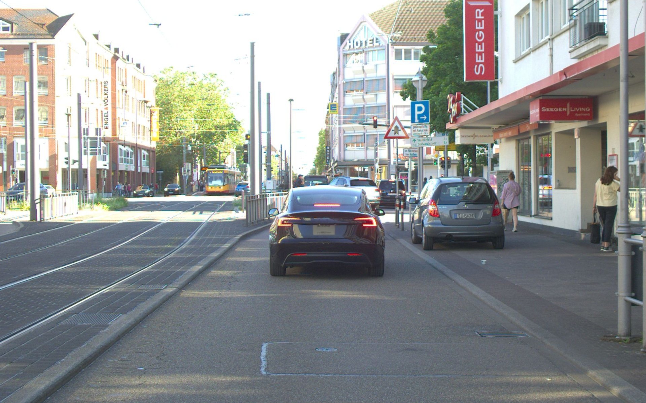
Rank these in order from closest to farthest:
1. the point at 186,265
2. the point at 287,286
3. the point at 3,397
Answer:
the point at 3,397
the point at 287,286
the point at 186,265

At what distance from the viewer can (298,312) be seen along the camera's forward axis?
1347 cm

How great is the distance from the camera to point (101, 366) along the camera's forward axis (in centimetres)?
945

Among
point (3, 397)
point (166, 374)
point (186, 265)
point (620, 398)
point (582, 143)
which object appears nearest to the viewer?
point (3, 397)

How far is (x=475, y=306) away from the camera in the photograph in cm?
1437

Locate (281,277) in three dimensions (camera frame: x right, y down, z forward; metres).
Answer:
(-0.62, 1.24, 17.94)

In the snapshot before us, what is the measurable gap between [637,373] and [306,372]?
8.58 feet

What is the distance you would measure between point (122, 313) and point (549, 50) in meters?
22.8

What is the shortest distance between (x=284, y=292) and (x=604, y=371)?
7372 millimetres

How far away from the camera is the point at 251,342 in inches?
436

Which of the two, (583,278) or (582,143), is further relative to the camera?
(582,143)

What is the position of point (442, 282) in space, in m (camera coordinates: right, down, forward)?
(1.86, 1.31, 17.67)

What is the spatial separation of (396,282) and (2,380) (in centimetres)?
1003

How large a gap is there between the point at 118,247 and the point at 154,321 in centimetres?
1324

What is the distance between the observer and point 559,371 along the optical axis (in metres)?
9.40

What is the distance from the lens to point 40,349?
9873mm

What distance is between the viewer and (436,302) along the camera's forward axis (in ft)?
48.8

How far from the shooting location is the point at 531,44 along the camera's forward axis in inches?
1449

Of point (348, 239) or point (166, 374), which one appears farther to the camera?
point (348, 239)

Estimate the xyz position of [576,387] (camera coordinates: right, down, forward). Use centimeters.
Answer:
(194, 143, 872)

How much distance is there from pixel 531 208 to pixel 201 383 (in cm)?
2918

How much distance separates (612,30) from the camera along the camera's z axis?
2603 centimetres

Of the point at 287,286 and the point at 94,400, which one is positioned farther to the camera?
the point at 287,286
